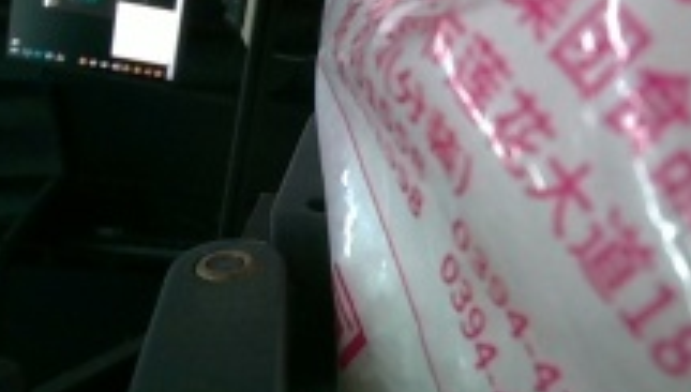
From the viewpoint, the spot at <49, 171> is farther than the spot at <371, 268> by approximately 2.368m.
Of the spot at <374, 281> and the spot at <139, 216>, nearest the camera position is the spot at <374, 281>.
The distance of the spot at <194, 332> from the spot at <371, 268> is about 0.020m.
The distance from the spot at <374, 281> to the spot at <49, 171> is 2.561m.
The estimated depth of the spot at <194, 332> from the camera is 0.077m.
